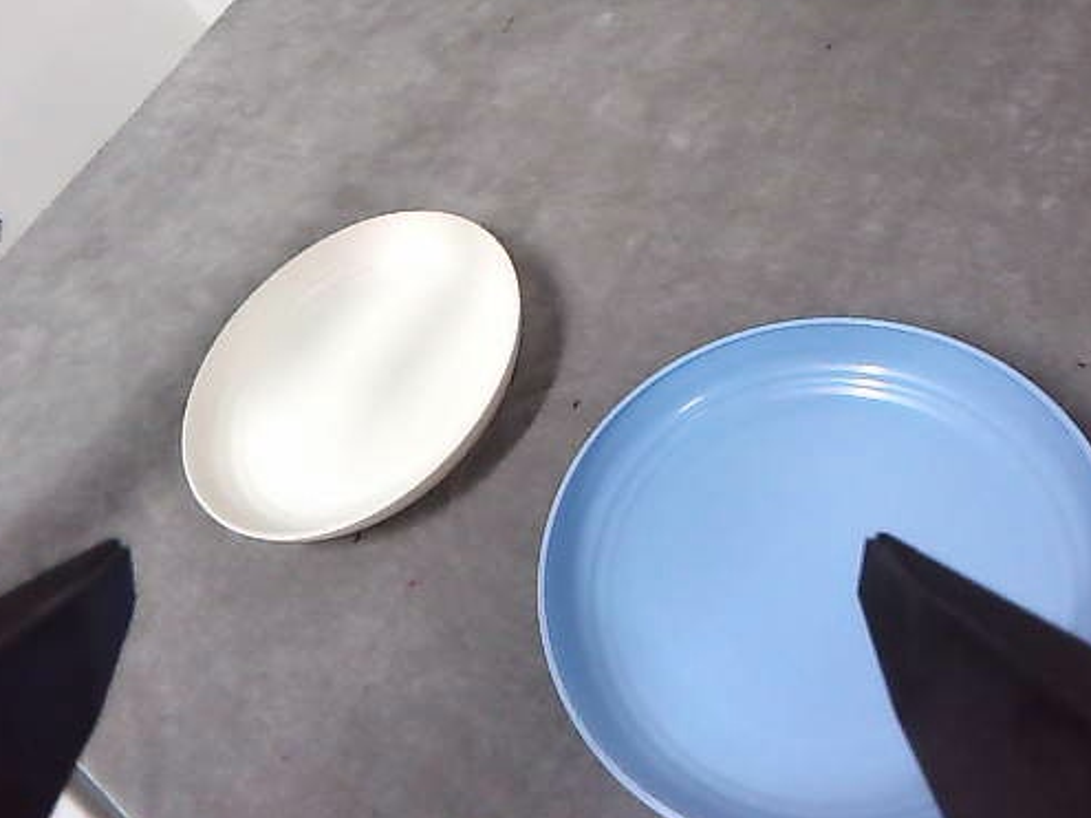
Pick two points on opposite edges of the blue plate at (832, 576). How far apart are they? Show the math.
Actual size ≈ 19.9 cm
Opposite edges: (626, 789), (1017, 373)
Size in the image = √((1017 - 626)² + (789 - 373)²) = 571 px
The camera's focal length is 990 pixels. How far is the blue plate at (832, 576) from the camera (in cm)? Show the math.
Depth = focal length × actual size / size in the image = 990 × 19.9 / 571 = 34.5 cm
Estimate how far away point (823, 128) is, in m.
0.493
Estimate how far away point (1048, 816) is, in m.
0.087
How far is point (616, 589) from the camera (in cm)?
38.7
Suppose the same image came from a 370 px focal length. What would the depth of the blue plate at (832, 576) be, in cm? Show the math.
Depth = focal length × actual size / size in the image = 370 × 19.9 / 571 = 12.9 cm
